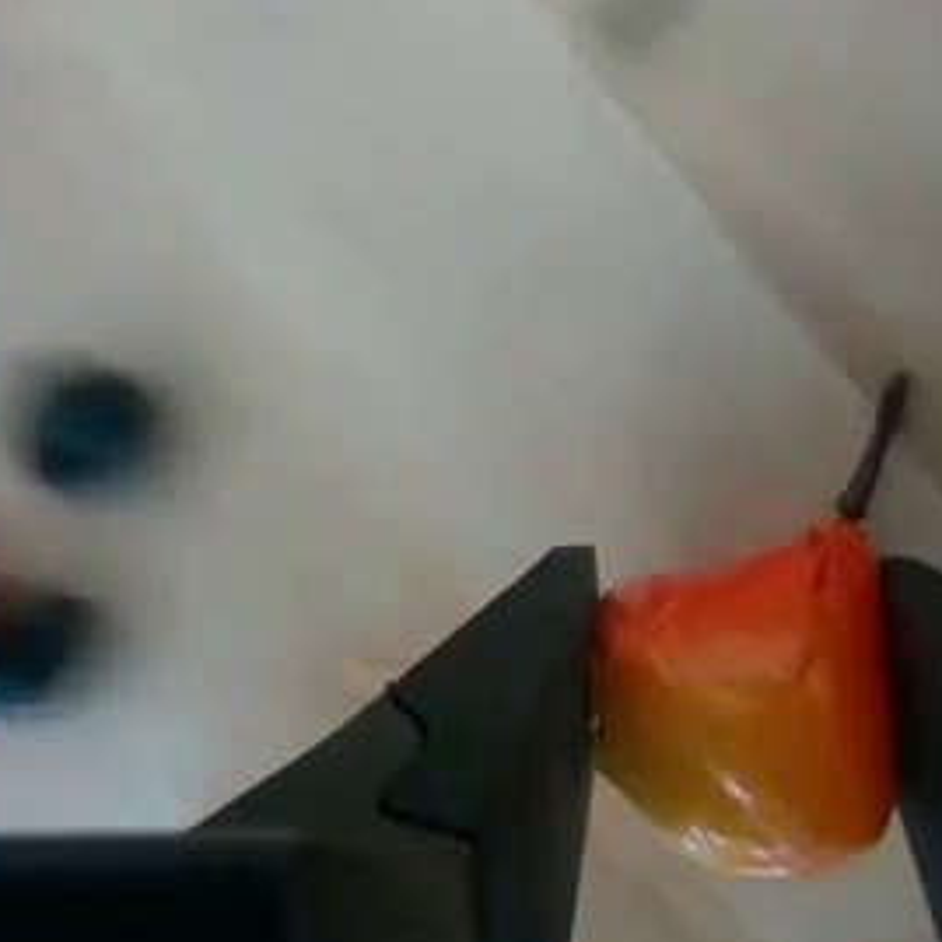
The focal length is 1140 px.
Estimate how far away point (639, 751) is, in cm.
9.0
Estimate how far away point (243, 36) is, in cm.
12.0
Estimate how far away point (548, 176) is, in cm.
11.4
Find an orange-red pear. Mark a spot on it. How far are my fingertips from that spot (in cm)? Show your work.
Where the fingertips would meet: pixel (738, 601), depth ≈ 11.0 cm
Orange-red pear: pixel (751, 705), depth ≈ 8.7 cm
Ahead = object depth - fingertip depth = 8.7 - 11.0 = -2.3 cm
Right of the fingertips ≈ -0.1 cm
Down from the fingertips ≈ 0.4 cm
Straight-line distance = √(ahead² + right² + down²) = √((-2.3)² + (-0.1)² + 0.4²) = 2.3 cm
